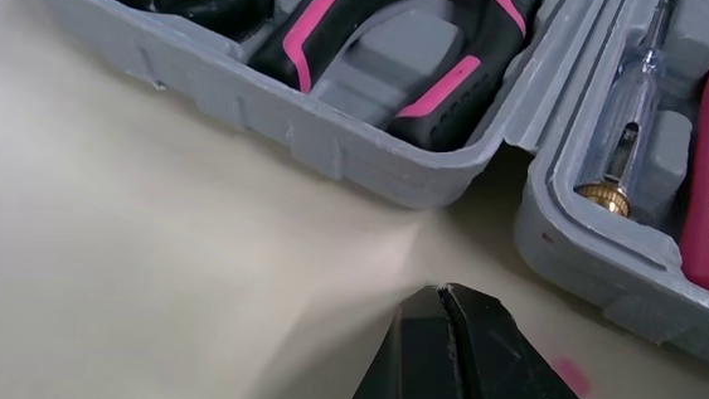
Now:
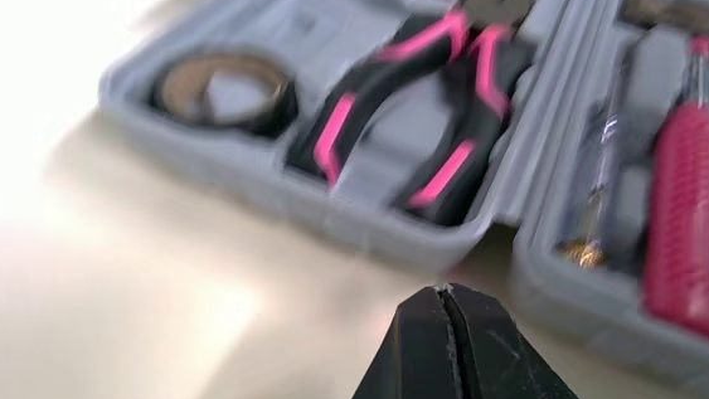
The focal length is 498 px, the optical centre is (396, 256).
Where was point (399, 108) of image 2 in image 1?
[399, 15]
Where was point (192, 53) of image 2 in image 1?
out of view
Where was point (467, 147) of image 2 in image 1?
[477, 61]
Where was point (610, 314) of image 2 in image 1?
[639, 275]
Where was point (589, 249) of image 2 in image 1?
[618, 197]
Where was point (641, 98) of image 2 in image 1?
[690, 32]
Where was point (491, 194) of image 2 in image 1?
[502, 116]
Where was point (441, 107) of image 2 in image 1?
[449, 19]
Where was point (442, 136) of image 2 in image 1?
[448, 51]
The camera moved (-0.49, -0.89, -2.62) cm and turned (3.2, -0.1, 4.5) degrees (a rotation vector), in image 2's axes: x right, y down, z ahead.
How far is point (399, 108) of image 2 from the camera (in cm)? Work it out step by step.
Match in image 1: (399, 15)
Lens distortion: small
Corrected for the turn = (399, 15) rotated by (-3.2, 0.1, -4.5) degrees = (382, 49)
Disparity in y = 49 − 108 = -59 px
Pixels from centre = 49 − 256 = -207 px
Depth = (focal length × move down − pixels from centre × move ahead) ÷ disparity = (498 × (-0.89) − (-207) × (-2.62)) ÷ (-59) = (-443.22 − 542.34) ÷ (-59) = -985.56 ÷ (-59) = 16.7 cm
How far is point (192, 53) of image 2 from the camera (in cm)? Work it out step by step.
Match in image 1: out of view, so can't triangulate
Depth by eye ≈ 15.0 cm
